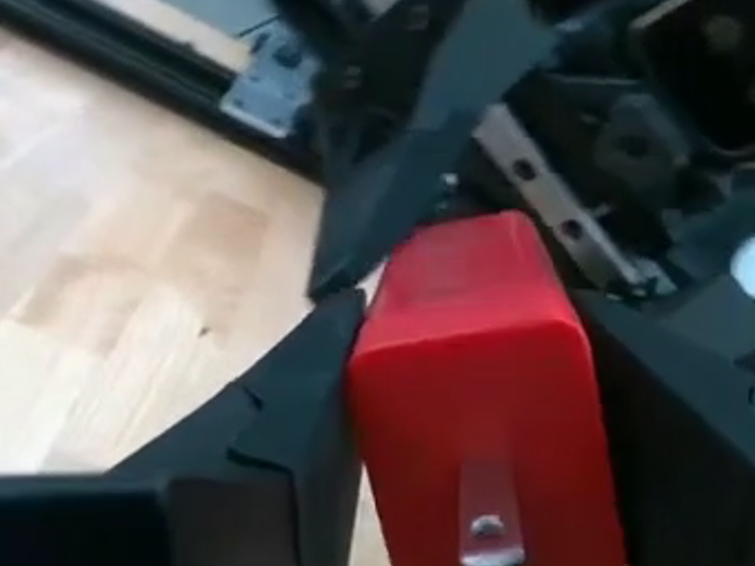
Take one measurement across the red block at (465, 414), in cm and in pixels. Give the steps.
Real size ≈ 2.8 cm
Edges: (357, 435), (599, 389)
Apparent size = √((599 - 357)² + (435 - 389)²) = 246 px
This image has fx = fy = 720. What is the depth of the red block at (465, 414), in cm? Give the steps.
Depth = focal length × real size / apparent size = 720 × 2.8 / 246 = 8.2 cm
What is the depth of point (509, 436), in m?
0.082
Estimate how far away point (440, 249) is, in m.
0.116
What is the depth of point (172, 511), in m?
0.038
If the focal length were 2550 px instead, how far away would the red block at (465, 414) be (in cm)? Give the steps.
Depth = focal length × real size / apparent size = 2550 × 2.8 / 246 = 29.0 cm
